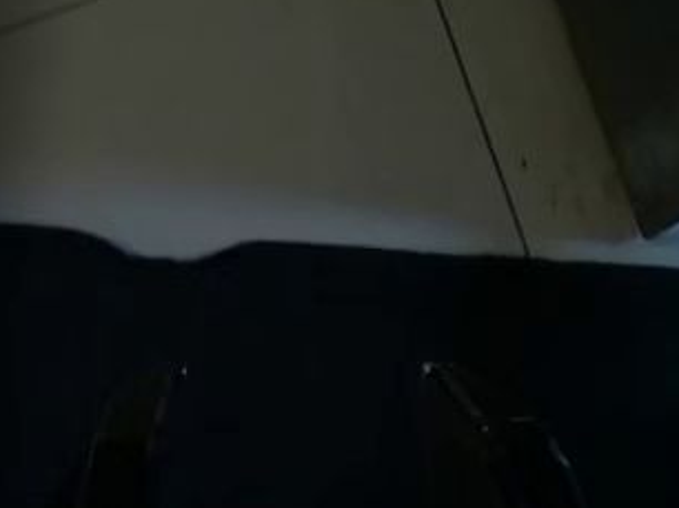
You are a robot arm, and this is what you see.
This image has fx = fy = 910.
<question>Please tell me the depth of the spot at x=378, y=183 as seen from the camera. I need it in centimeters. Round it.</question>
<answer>Roughly 71 centimeters from the viewpoint.</answer>
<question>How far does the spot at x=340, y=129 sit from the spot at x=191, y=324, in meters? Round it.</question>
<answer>0.19 meters</answer>
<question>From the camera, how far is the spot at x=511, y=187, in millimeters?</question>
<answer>Looks like 711 millimeters.</answer>
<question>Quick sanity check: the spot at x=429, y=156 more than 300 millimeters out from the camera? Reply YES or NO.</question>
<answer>YES</answer>
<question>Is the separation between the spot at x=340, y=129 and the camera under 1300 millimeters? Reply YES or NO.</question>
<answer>YES</answer>
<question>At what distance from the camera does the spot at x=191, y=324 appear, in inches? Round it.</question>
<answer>Close to 27 inches.</answer>
